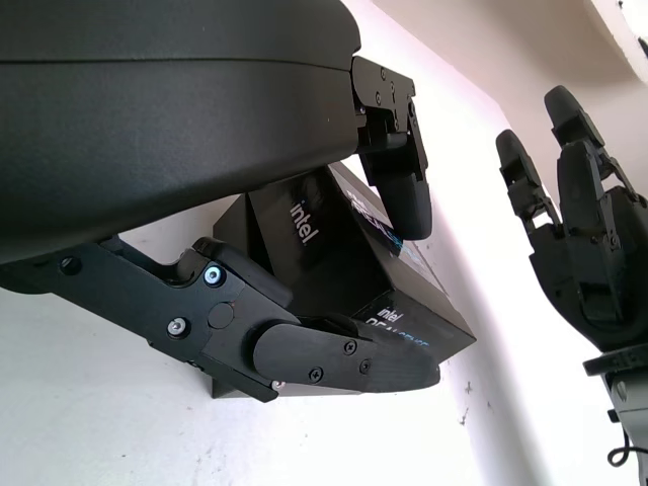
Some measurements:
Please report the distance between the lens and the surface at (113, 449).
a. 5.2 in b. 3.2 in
a

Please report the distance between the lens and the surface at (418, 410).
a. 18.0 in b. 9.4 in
b

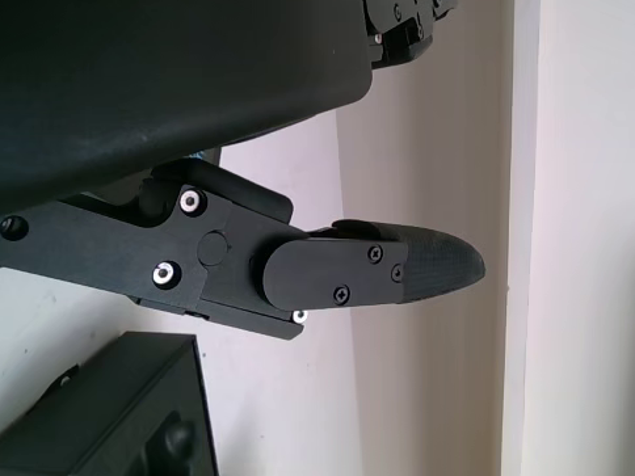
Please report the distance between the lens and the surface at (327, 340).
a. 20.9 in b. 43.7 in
a

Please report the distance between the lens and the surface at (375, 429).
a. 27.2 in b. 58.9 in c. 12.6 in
a

